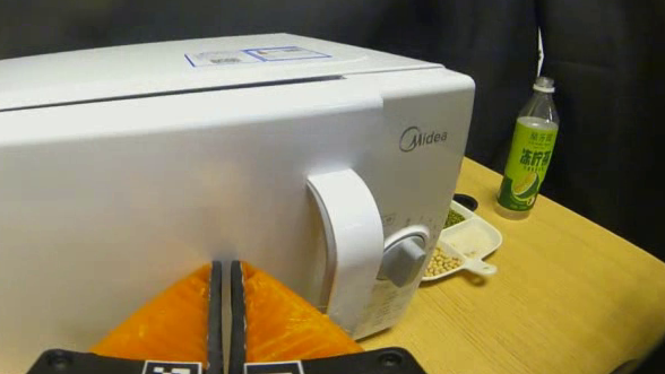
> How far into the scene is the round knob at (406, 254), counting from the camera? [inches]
7.8 in
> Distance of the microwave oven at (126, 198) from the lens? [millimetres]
110 mm
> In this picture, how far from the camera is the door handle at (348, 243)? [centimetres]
13.5 cm
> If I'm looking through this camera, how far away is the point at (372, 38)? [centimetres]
59.6 cm
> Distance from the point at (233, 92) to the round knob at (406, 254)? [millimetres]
135 mm
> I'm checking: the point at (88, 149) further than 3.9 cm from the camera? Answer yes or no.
yes
